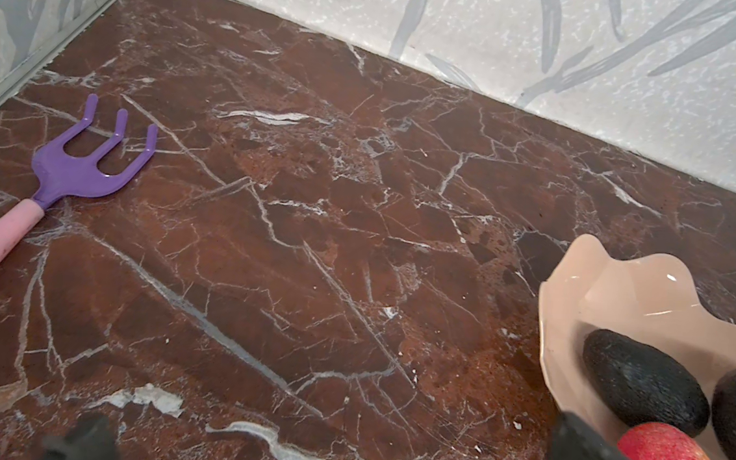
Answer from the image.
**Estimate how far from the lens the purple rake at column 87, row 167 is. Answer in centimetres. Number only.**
33.9

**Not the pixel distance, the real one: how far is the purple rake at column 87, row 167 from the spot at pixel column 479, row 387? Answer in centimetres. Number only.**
35.8

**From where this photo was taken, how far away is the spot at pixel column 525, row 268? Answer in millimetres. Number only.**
460

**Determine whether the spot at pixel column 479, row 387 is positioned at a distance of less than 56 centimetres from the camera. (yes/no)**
Yes

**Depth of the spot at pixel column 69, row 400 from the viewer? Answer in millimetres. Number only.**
262

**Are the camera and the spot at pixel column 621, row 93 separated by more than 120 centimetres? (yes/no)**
No

